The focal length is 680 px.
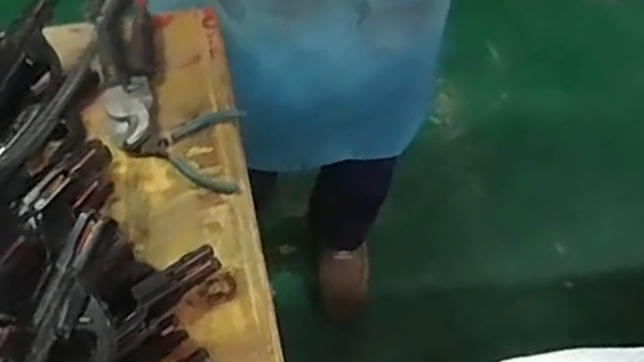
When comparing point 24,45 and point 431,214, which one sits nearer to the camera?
point 24,45

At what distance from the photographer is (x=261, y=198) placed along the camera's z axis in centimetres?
155.5

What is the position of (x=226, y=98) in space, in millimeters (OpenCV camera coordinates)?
(-101, -87, 714)

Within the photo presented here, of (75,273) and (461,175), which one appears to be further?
(461,175)

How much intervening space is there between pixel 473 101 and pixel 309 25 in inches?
51.03

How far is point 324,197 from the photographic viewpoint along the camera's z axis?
152.3 cm

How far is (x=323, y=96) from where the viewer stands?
93.3cm

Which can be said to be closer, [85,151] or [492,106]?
[85,151]

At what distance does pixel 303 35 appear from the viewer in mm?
848

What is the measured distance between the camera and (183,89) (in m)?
0.710

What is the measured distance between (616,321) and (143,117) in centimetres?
96.0

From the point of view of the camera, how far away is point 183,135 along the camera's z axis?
2.236 ft

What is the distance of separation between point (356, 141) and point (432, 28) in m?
0.215

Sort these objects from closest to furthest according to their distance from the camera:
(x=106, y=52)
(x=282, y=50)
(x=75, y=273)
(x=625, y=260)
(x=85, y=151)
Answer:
1. (x=75, y=273)
2. (x=85, y=151)
3. (x=106, y=52)
4. (x=282, y=50)
5. (x=625, y=260)

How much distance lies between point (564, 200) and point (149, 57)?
1.561 metres

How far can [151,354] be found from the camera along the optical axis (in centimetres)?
50.8

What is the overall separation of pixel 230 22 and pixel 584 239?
1.514 meters

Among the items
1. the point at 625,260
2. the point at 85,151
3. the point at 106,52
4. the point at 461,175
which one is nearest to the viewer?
the point at 85,151

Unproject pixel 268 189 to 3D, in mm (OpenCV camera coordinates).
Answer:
(-124, 19, 1551)

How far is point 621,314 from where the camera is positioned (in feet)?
4.074

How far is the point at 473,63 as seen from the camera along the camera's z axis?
2.034 meters

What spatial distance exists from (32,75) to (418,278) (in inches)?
37.07

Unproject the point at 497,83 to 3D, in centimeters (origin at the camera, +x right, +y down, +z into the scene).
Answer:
(51.8, -28.7, 201.2)
